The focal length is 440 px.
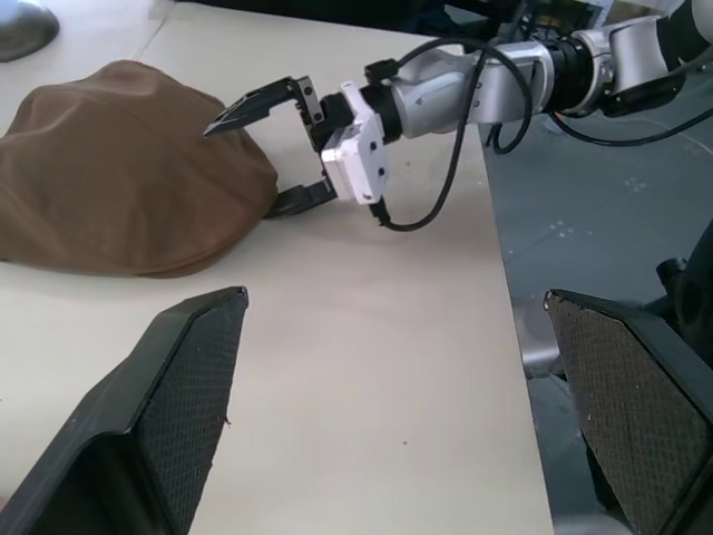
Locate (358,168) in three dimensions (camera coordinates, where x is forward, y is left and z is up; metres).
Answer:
(0.276, -0.001, 0.063)

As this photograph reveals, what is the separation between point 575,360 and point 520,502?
0.205 metres

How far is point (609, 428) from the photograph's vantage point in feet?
0.258

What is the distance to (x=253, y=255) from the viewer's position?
0.345 m

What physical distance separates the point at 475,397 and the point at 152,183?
0.268m

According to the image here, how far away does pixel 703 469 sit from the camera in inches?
2.30

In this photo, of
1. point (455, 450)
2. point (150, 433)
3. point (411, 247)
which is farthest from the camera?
point (411, 247)

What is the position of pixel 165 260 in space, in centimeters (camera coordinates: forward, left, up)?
(31.3, 13.7, 0.6)

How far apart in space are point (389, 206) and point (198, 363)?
33.0 cm

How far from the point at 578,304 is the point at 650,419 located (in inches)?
1.08

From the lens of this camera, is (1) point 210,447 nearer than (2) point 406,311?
Yes

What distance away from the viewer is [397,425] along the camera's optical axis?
10.70 inches

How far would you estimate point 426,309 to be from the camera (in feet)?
1.085

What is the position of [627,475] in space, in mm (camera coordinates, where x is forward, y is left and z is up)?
(74, -46, -35)

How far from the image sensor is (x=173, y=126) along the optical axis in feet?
1.067

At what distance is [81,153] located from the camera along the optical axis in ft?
0.970

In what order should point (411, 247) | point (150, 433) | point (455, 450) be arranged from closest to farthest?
point (150, 433), point (455, 450), point (411, 247)

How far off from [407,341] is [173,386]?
255 mm

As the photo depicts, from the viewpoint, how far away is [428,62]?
1.029ft

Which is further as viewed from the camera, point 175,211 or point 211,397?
point 175,211

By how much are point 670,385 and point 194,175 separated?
32.4cm

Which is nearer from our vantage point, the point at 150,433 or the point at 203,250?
the point at 150,433

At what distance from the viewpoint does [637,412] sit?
7.1cm
